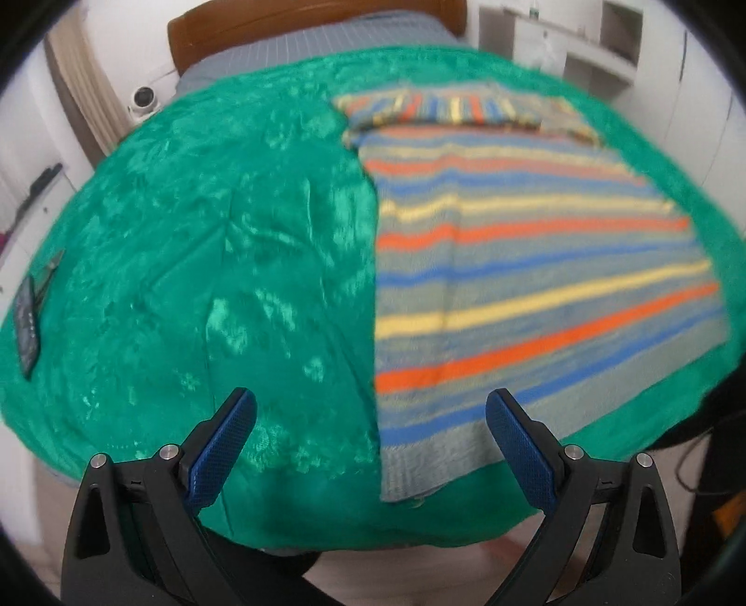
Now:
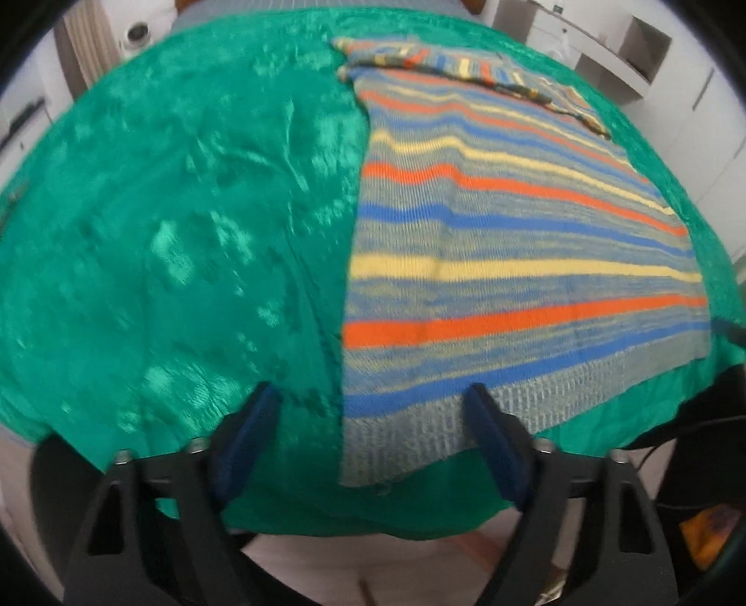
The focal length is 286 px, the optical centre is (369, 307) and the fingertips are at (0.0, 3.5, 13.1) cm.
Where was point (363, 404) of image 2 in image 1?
[395, 436]
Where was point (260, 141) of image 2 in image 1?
[286, 221]
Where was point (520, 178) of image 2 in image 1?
[513, 220]
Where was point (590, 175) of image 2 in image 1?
[583, 195]
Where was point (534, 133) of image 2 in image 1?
[525, 167]
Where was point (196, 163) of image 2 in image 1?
[234, 245]
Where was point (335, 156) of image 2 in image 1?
[352, 230]
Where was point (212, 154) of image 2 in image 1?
[246, 235]
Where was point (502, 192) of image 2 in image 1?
[498, 238]
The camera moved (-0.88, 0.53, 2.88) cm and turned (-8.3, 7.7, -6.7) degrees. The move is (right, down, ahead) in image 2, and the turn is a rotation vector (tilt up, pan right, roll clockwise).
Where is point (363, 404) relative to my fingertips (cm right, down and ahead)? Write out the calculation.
Match in image 1: (395, 436)
Lens distortion: small
Corrected for the turn = (395, 436) rotated by (8.3, -7.7, 6.7) degrees = (344, 389)
Parallax in x = 344 − 363 = -19 px
Pixels from centre = 344 − 369 = -25 px
Depth = (focal length × move right − pixels from centre × move ahead) / parallax = (286 × (-0.88) − (-25) × 2.88) / (-19) = (-251.68 − (-72)) / (-19) = -179.68 / (-19) = 9.5 cm
Right of the camera = (x − centre x) × depth / focal length = (363 − 369) × 9.5 / 286 = -0.2 cm
Down from the camera = (y − centre y) × depth / focal length = (404 − 307) × 9.5 / 286 = 3.2 cm
Offset = (right, down, depth) − fingertips = (-0.2, 3.2, 9.5) − (0.0, 3.5, 13.1) = (-0.2, -0.3, -3.6) cm
Would closing now pinch that exact spot? maybe
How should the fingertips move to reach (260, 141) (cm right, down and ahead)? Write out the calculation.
Match in image 1: (286, 221)
Lens distortion: too large to triangulate
Depth ≈ 14.5 cm
Right of the camera ≈ -6.7 cm
Down from the camera ≈ -10.3 cm
Offset = (right, down, depth) − fingertips = (-6.7, -10.3, 14.5) − (0.0, 3.5, 13.1) = (-6.7, -13.8, 1.4) cm
Would closing now pinch that exact spot? no
